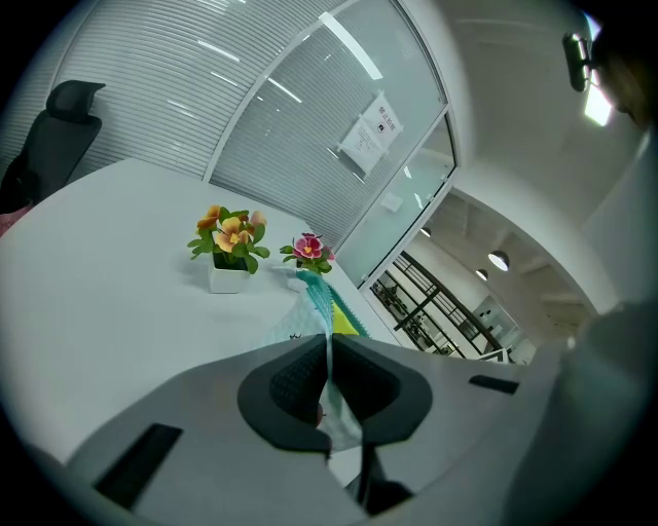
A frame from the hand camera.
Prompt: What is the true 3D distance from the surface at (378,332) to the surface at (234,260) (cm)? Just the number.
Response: 44.8

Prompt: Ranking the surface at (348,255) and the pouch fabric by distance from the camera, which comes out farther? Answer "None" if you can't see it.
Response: surface at (348,255)

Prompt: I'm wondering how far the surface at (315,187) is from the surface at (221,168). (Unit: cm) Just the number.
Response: 53.1

